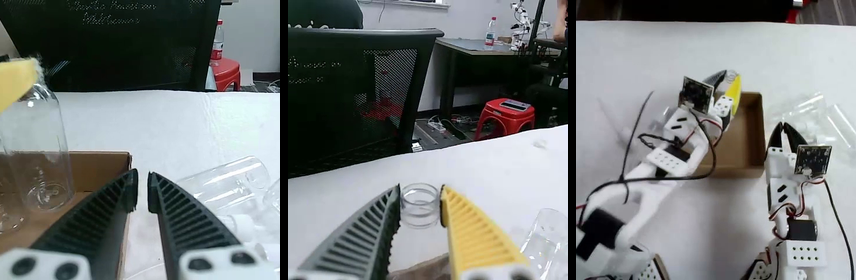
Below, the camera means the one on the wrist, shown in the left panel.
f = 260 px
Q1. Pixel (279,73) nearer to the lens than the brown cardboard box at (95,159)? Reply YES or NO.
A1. NO

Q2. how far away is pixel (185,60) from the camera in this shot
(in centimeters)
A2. 58.9 cm from the camera.

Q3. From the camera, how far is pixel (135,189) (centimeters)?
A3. Looks like 13.3 cm.

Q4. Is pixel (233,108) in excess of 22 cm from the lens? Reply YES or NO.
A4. YES

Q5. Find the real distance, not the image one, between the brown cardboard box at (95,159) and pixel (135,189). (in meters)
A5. Approximately 0.117 m.

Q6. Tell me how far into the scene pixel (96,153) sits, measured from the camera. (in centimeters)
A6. Estimated at 23.9 cm.

